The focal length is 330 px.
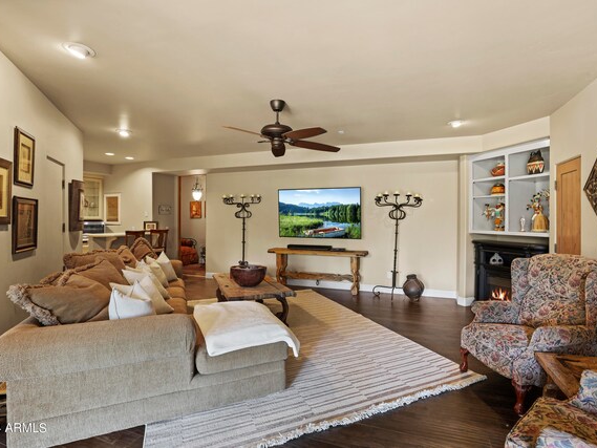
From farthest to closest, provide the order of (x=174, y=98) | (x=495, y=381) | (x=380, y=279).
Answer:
(x=380, y=279)
(x=174, y=98)
(x=495, y=381)

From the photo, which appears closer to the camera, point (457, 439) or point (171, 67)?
point (457, 439)

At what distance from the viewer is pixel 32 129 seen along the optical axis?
3208mm

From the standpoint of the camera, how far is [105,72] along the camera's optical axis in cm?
288

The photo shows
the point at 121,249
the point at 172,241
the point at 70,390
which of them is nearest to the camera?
the point at 70,390

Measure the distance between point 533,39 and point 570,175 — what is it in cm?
180

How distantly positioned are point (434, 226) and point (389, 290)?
1405 millimetres

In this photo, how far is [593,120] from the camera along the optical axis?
285cm

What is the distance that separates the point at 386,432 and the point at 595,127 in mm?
3087

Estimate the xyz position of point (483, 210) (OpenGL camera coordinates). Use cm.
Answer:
(293, 22, -511)

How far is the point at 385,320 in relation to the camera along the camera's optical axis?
4.31 meters

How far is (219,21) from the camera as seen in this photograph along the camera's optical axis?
6.85ft

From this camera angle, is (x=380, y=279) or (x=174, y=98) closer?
(x=174, y=98)

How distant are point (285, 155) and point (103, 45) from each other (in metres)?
3.52

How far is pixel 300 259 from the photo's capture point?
6.56m

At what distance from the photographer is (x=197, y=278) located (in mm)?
7312

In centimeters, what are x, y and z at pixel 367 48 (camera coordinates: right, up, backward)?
(51, 128, -239)

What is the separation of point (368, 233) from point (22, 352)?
202 inches

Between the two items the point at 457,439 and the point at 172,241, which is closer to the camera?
the point at 457,439

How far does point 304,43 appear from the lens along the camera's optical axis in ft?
7.66

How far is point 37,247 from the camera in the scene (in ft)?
10.8

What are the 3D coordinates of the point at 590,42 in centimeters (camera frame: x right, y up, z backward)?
(204, 127, -222)

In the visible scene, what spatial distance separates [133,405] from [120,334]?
18.3 inches
